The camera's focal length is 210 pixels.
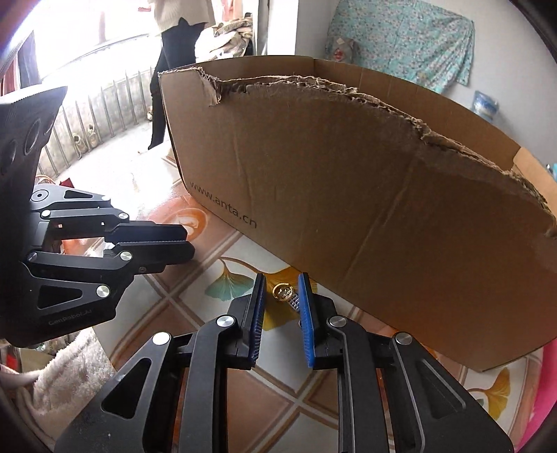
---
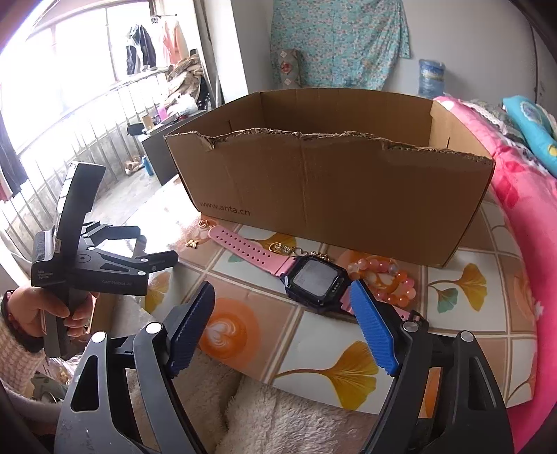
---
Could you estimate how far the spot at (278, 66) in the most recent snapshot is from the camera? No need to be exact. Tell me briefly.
Close to 150 cm.
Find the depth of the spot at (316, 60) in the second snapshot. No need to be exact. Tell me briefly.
Approximately 150 cm.
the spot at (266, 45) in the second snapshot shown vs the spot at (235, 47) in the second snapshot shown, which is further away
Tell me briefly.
The spot at (266, 45) in the second snapshot shown is the farther one.
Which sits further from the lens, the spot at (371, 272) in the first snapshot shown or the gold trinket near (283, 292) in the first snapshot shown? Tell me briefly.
The gold trinket near (283, 292) in the first snapshot shown lies farther out.
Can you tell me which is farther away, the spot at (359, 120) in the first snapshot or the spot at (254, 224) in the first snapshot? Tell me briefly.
The spot at (254, 224) in the first snapshot is deeper.
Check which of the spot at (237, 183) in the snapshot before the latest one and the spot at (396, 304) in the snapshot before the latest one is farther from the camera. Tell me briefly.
Probably the spot at (237, 183) in the snapshot before the latest one.
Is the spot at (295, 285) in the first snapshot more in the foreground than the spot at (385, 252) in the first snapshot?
No.
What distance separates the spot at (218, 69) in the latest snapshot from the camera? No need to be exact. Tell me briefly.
Maybe 129 cm.
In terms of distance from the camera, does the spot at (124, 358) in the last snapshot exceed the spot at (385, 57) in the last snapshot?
No.
